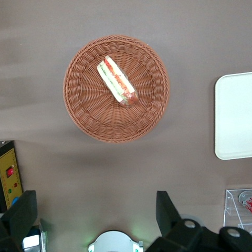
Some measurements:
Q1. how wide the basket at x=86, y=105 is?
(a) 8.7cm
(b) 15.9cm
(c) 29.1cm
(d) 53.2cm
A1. c

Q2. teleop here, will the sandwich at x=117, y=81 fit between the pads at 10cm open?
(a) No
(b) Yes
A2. b

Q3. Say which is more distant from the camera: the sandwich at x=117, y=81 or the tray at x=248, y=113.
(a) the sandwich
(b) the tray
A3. b

